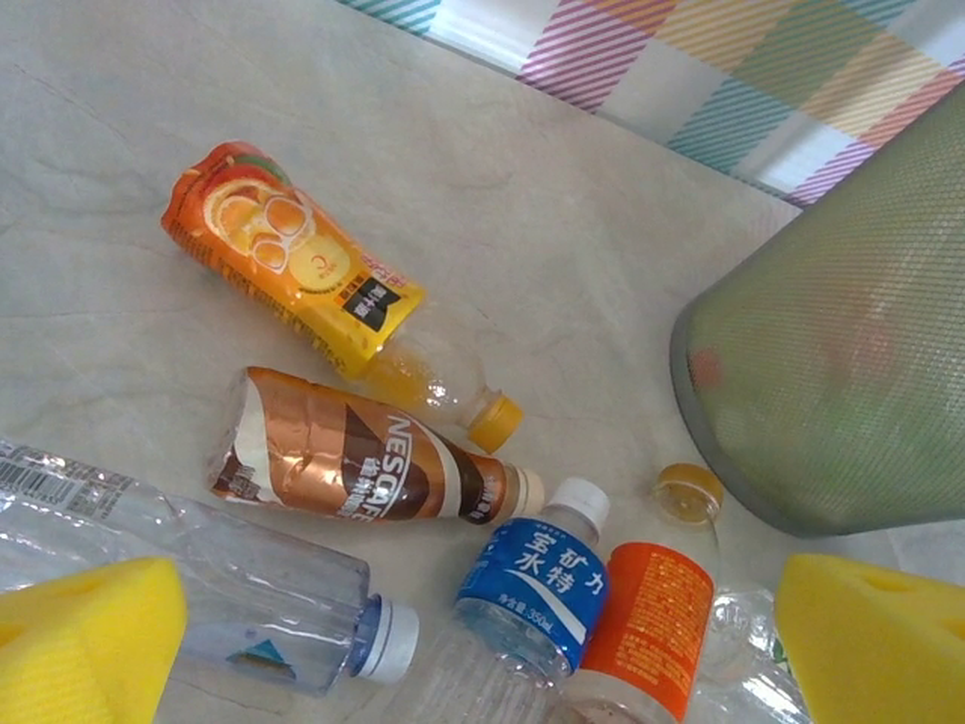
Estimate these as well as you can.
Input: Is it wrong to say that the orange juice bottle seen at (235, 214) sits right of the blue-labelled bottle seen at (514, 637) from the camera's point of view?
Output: yes
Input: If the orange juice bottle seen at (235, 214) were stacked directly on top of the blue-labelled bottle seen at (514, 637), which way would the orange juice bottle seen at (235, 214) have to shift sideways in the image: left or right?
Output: right
